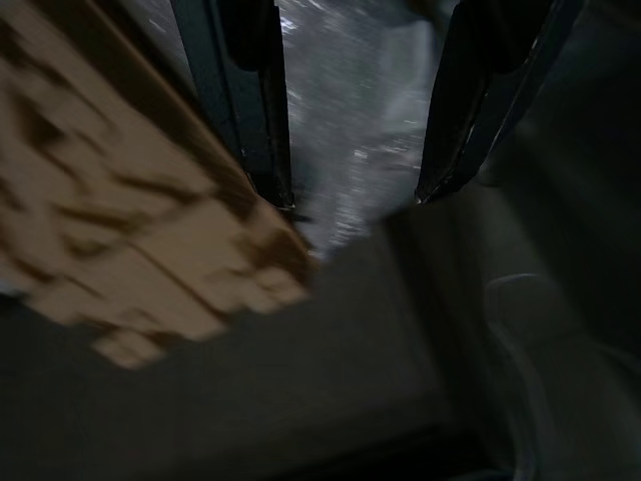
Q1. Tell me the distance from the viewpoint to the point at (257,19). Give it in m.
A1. 0.06 metres

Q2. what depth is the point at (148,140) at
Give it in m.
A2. 0.34 metres

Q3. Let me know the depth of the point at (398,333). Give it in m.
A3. 0.58 metres

